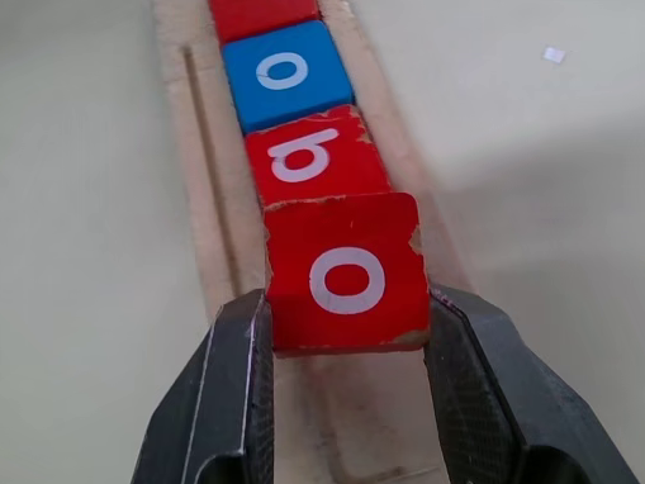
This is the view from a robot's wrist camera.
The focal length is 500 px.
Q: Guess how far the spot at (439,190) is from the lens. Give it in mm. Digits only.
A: 131
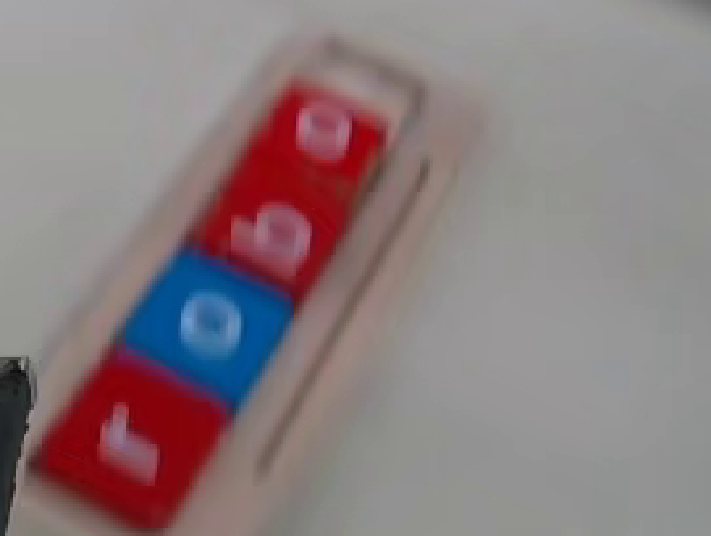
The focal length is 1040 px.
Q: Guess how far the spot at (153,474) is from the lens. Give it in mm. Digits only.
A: 208
